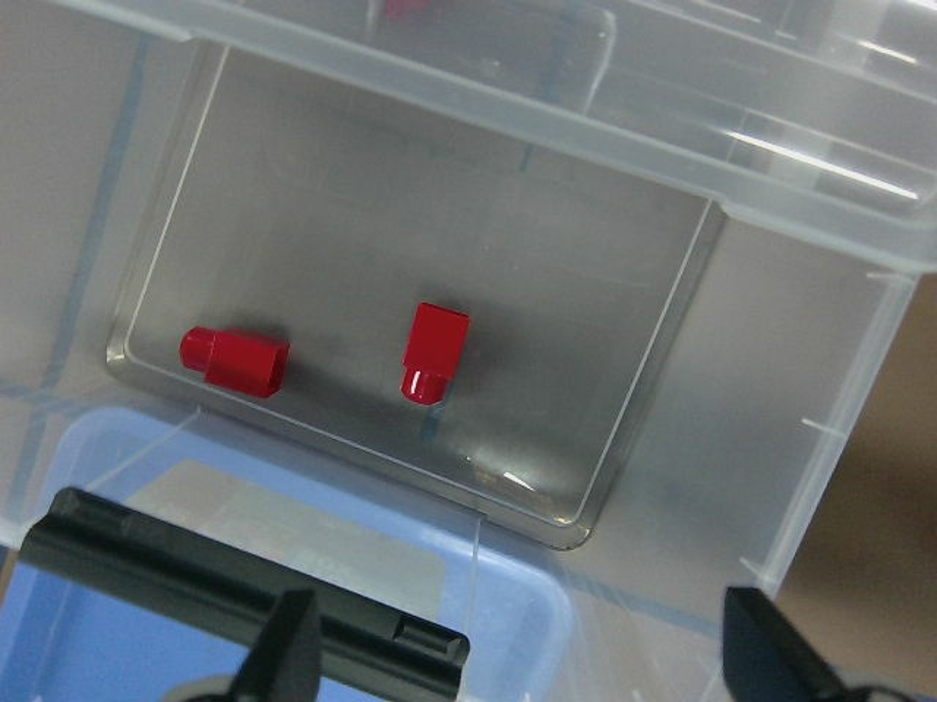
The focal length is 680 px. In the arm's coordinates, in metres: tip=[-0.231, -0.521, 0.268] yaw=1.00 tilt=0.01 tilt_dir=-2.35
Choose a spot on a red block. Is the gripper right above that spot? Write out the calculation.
Red block: pixel (242, 361)
Where the gripper would land: (495, 400)
Error right in the picture ≈ -0.146 m
Error up in the picture ≈ 0.031 m
Picture right, in the arm's axes = (cos(yaw), sin(yaw)) = (cos(1.00), sin(1.00)) = (0.540, 0.841)
Picture up, in the arm's axes = (-sin(yaw), cos(yaw)) = (-0.841, 0.540)
Move = error right × picture right + error up × picture up = -0.146 × (0.540, 0.841) + 0.031 × (-0.841, 0.540) = (-0.105, -0.106) m
New position = tip + move = (-0.231, -0.521) + (-0.105, -0.106) = (-0.336, -0.627) m
Distance to move = √((-0.105)² + (-0.106)²) = 0.149 m
Lined up (within 0.02 m)? 0.149 ≥ 0.02, so no
